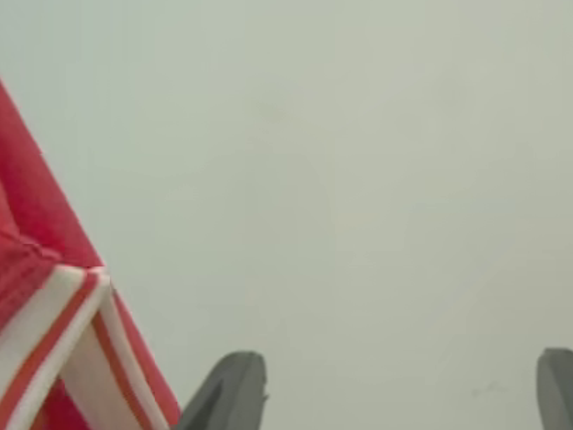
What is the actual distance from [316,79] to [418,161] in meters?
0.114

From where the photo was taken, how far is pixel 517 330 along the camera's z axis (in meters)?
0.618

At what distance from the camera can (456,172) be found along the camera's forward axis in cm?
60.7

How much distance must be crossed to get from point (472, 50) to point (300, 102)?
161mm

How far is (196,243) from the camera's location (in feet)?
2.441

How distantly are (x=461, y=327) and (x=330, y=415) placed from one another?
0.626 feet

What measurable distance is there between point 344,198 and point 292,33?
14.6cm

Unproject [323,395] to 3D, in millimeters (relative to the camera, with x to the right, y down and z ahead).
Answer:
(36, 194, 735)

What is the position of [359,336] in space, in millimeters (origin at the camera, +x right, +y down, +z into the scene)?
(72, 121, 693)

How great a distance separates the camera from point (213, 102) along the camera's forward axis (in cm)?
69.2

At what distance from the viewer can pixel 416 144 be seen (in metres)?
0.618

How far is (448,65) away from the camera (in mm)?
588

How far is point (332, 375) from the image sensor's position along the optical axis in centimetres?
72.1

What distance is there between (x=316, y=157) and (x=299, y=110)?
0.043m

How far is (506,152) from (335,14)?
0.602 ft

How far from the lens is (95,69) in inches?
28.99

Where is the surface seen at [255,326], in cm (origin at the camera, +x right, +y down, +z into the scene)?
(-3.4, 11.8, 74.4)

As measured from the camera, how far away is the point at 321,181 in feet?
2.184
